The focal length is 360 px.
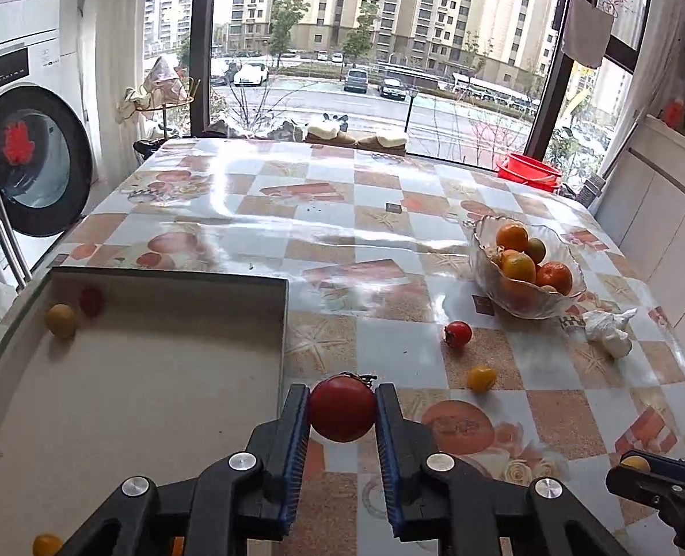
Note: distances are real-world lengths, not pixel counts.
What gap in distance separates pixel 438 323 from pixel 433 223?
0.168 meters

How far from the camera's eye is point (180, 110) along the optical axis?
56.43 inches

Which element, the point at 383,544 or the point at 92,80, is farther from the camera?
the point at 92,80

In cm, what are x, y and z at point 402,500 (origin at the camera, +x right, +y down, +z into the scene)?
(1.4, 5.0, 6.8)

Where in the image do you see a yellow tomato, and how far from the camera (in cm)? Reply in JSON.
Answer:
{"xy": [482, 378], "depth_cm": 22.6}

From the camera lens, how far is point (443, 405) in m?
0.222

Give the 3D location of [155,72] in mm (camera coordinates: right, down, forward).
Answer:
(-739, -836, 1102)

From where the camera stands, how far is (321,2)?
7.729ft

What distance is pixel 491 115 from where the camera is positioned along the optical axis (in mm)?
2610

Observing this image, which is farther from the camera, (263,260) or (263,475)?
(263,260)

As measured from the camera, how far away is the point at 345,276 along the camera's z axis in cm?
31.5

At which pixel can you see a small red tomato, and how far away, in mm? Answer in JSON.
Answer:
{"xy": [457, 334], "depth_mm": 256}

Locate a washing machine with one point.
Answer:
(33, 164)

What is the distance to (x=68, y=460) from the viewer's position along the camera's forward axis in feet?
0.470

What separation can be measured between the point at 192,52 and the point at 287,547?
70.70 inches

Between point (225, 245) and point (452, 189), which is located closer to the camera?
point (225, 245)

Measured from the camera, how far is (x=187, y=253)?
31.4cm

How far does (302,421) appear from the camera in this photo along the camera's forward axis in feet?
0.319

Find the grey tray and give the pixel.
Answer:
(276, 336)

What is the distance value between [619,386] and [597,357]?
3.8 cm

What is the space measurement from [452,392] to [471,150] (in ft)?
9.152

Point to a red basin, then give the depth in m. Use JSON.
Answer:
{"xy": [528, 169], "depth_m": 1.430}
